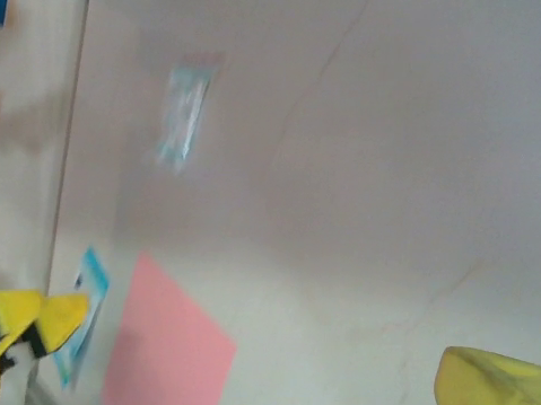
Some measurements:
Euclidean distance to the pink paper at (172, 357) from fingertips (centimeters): 34
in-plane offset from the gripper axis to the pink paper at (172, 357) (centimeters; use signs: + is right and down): [-4, 24]
